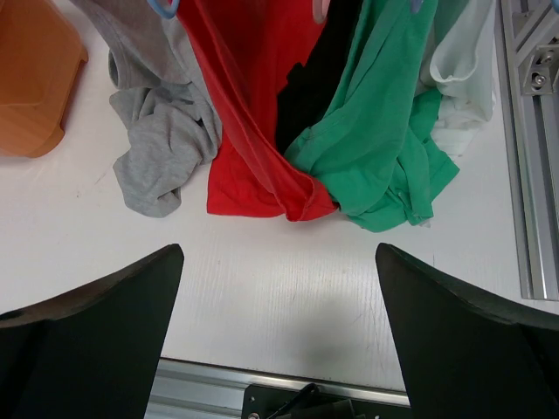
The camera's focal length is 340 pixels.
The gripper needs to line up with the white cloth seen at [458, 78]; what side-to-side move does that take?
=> That's 16.9 centimetres to the right.
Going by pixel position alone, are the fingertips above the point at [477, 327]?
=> Yes.
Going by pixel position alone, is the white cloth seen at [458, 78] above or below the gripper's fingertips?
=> The white cloth seen at [458, 78] appears above the gripper's fingertips in the picture.
